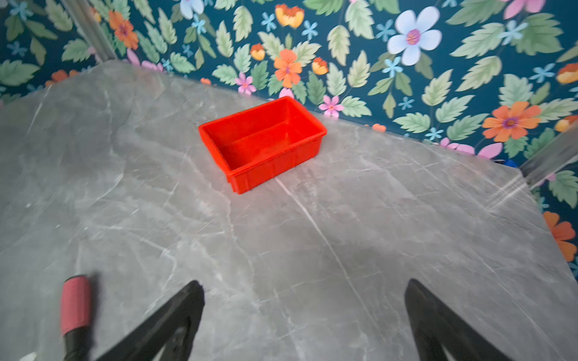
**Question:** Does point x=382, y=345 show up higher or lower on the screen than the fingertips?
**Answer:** Lower

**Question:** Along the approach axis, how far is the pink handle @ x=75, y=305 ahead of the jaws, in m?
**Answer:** Approx. 0.078 metres

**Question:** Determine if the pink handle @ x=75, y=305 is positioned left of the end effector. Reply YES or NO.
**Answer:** YES

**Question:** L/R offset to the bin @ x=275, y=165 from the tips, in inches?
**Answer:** Left: 1.3 inches

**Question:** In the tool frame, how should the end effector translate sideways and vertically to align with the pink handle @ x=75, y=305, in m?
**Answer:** Left: 0.245 metres and down: 0.132 metres

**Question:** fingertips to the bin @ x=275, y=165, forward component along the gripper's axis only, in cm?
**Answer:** Approx. 26.3 centimetres

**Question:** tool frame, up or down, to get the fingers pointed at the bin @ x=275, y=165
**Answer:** Down

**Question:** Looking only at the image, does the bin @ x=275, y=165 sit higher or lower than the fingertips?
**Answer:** Higher

